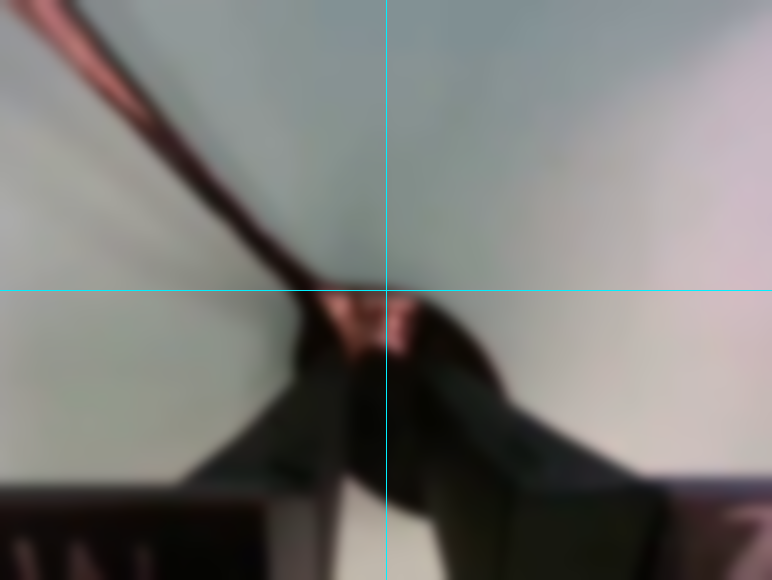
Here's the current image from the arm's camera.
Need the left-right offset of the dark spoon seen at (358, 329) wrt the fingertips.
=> Left 0.7 centimetres.
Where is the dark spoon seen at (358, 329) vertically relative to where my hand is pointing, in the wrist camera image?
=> Up 1.0 centimetres.
